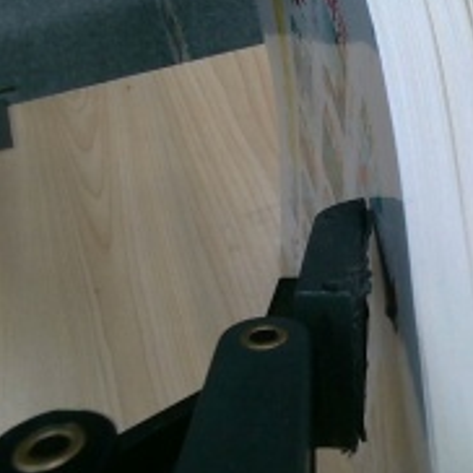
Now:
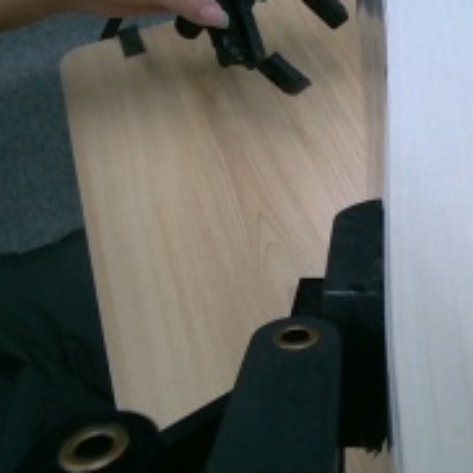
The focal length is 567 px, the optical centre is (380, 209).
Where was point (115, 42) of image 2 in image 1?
out of view
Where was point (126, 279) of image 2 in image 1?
out of view
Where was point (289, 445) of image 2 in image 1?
on the gripper
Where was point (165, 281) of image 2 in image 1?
out of view
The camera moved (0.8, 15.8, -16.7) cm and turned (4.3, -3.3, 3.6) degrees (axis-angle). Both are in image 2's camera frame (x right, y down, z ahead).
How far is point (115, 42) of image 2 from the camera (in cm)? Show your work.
Same point in image 1: out of view, so can't triangulate
Estimated depth ≈ 56.7 cm
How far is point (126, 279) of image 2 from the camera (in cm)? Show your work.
Same point in image 1: out of view, so can't triangulate
Estimated depth ≈ 40.7 cm
